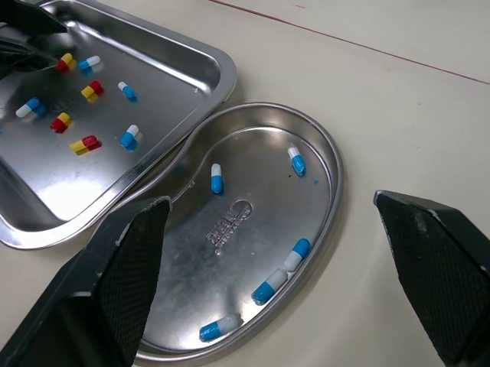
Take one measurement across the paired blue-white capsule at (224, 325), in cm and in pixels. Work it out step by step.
Actual size ≈ 2.2 cm
Edges: (200, 337), (240, 318)
Apparent size = √((240 - 200)² + (337 - 318)²) = 44 px
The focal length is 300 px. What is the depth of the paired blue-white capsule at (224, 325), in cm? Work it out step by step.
Depth = focal length × actual size / apparent size = 300 × 2.2 / 44 = 15.0 cm
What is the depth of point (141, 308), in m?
0.075
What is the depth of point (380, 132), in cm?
20.5
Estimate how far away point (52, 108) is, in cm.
27.8
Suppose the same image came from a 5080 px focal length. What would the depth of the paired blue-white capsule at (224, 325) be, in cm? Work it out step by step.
Depth = focal length × actual size / apparent size = 5080 × 2.2 / 44 = 254.0 cm
